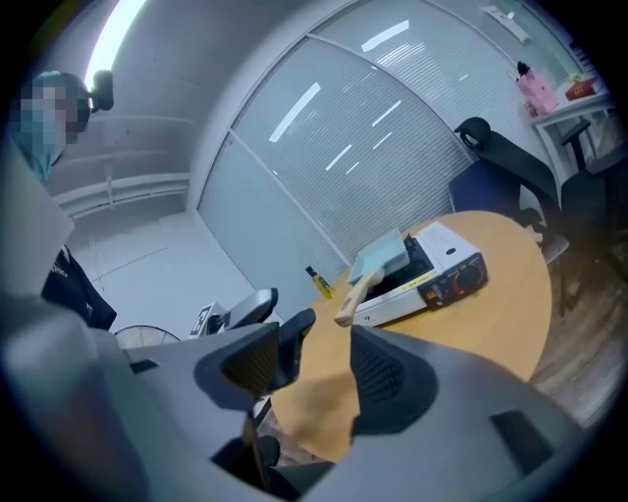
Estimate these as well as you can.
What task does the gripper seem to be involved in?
It seems to be handling the wooden-handled item at the white appliance on the table.
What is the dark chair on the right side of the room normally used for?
It is normally used for sitting on.
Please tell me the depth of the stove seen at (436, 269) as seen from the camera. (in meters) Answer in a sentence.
The camera is 0.24m from the stove seen at (436, 269).
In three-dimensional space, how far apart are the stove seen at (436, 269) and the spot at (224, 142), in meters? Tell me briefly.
~1.79m
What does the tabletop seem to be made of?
It seems to be made of light-coloured wood or a wood-look material.
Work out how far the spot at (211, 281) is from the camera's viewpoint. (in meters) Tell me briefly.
Approximately 1.40m.
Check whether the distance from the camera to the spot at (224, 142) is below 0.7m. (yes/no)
no
